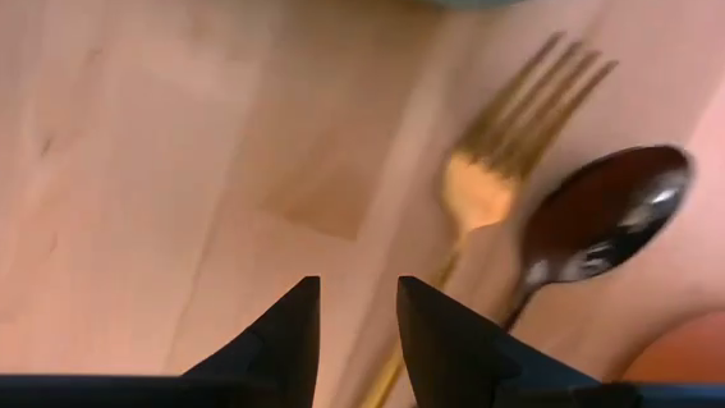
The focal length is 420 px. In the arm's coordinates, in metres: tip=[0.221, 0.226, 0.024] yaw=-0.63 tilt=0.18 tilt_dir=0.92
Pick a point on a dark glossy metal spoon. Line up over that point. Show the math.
Dark glossy metal spoon: at (604, 223)
Spot straight below the gripper: (349, 259)
Error right in the picture ≈ 0.084 m
Error up in the picture ≈ 0.013 m
Picture right, in the arm's axes = (cos(yaw), sin(yaw)) = (cos(-0.63), sin(-0.63)) = (0.808, -0.589)
Picture up, in the arm's axes = (-sin(yaw), cos(yaw)) = (0.589, 0.808)
Move = error right × picture right + error up × picture up = 0.084 × (0.808, -0.589) + 0.013 × (0.589, 0.808) = (0.076, -0.039) m
Goal = tip + move = (0.221, 0.226) + (0.076, -0.039) = (0.297, 0.187) m
Length of the move = √(0.076² + (-0.039)²) = 0.085 m
Lined up to begin with (within 0.02 m)? 0.085 ≥ 0.02, so no
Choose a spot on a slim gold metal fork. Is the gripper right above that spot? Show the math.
Slim gold metal fork: at (483, 184)
Spot straight below the gripper: (349, 259)
Error right in the picture ≈ 0.045 m
Error up in the picture ≈ 0.025 m
Picture right, in the arm's axes = (cos(yaw), sin(yaw)) = (cos(-0.63), sin(-0.63)) = (0.808, -0.589)
Picture up, in the arm's axes = (-sin(yaw), cos(yaw)) = (0.589, 0.808)
Move = error right × picture right + error up × picture up = 0.045 × (0.808, -0.589) + 0.025 × (0.589, 0.808) = (0.051, -0.006) m
Goal = tip + move = (0.221, 0.226) + (0.051, -0.006) = (0.272, 0.220) m
Length of the move = √(0.051² + (-0.006)²) = 0.051 m
Lined up (within 0.02 m)? 0.051 ≥ 0.02, so no
